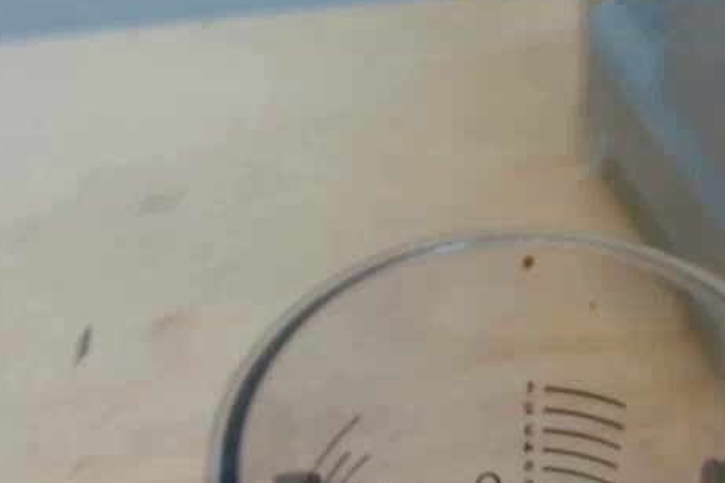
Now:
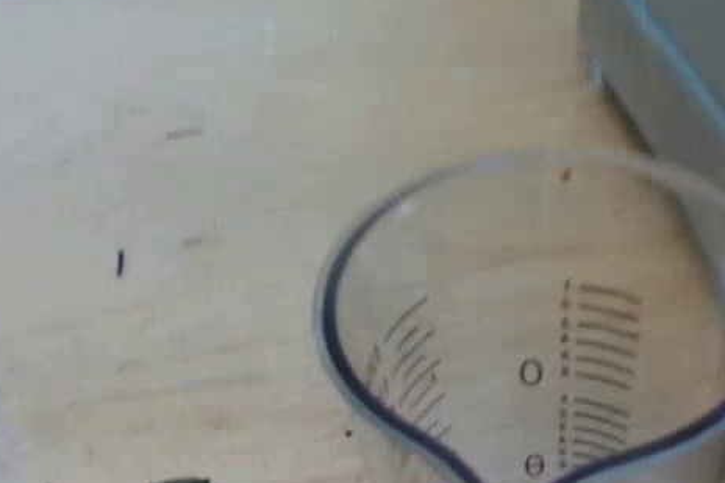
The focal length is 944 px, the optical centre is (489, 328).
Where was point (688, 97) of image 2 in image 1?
[706, 191]
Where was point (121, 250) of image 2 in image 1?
[86, 329]
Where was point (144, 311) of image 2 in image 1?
[106, 400]
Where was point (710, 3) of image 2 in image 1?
out of view
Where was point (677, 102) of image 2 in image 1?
[693, 194]
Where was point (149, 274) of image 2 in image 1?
[114, 357]
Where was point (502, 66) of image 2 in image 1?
[500, 140]
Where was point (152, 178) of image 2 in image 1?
[123, 249]
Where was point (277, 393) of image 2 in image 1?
out of view
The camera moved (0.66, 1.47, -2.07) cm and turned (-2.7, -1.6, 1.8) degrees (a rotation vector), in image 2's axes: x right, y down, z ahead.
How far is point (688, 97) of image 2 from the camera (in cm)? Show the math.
Match in image 1: (706, 191)
Lens distortion: small
With the camera's turn undone = (706, 191) rotated by (2.7, 1.6, -1.8) degrees = (731, 137)
Parallax in x = 731 - 688 = 43 px
Pixels from centre = 731 - 489 = 242 px
Depth = (focal length * move right - pixels from centre * move ahead) / parallax = (944 * 0.66 - 242 * (-2.07)) / 43 = (623.04 - (-500.94)) / 43 = 1123.98 / 43 = 26.1 cm
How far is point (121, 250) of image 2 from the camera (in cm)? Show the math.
Match in image 1: (86, 329)
Lens distortion: small
With the camera's turn undone = (86, 329) rotated by (2.7, 1.6, -1.8) degrees = (116, 297)
Parallax in y = 297 - 250 = 47 px
Pixels from centre = 297 - 328 = -31 px
Depth = (focal length * move down - pixels from centre * move ahead) / parallax = (944 * 1.47 - (-31) * (-2.07)) / 47 = (1387.68 - 64.17) / 47 = 1323.51 / 47 = 28.2 cm
